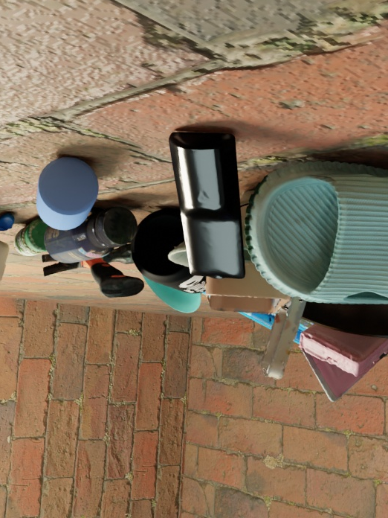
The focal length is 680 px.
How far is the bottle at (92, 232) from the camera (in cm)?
74.9
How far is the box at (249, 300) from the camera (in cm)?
66.6
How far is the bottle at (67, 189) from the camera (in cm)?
59.7
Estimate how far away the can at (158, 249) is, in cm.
77.5
